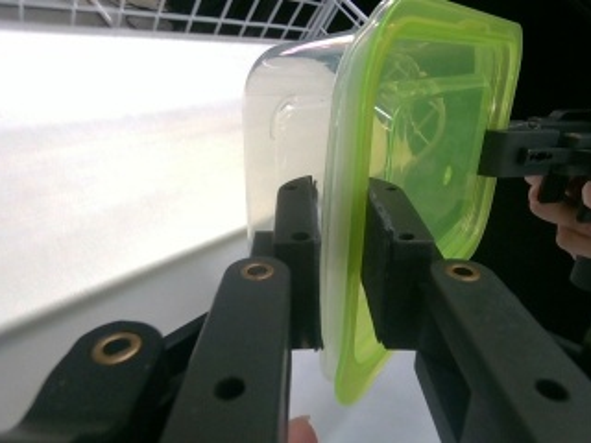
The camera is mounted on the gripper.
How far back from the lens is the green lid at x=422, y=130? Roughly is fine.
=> ~7 inches
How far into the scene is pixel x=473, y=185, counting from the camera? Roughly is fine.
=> ~8 inches
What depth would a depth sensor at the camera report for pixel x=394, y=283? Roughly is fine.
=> ~3 inches
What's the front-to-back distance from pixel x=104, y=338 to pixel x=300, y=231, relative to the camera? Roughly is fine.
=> ~1 inch
